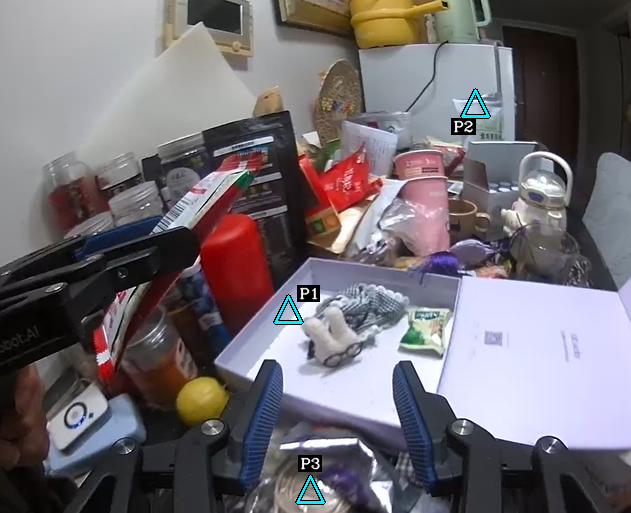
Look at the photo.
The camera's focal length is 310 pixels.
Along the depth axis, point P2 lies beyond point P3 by thirty-three centimetres.
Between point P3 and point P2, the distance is seventy centimetres.
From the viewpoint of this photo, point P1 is forty-two centimetres away.
